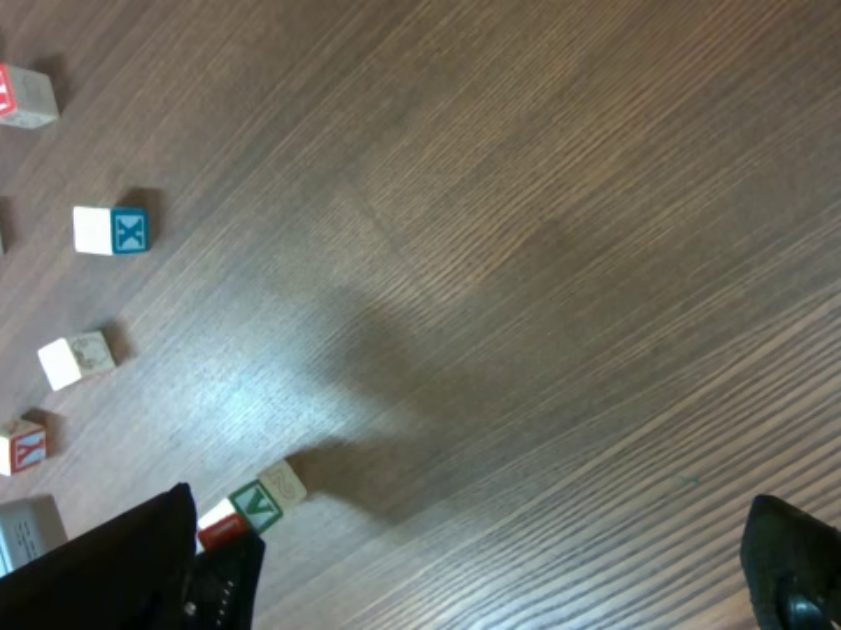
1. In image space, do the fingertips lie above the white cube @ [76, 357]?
No.
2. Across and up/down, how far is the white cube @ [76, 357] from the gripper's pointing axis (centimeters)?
27.3 cm left, 11.8 cm down.
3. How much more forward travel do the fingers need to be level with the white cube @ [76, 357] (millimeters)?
267 mm.
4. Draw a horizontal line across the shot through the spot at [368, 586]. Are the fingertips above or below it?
Above.
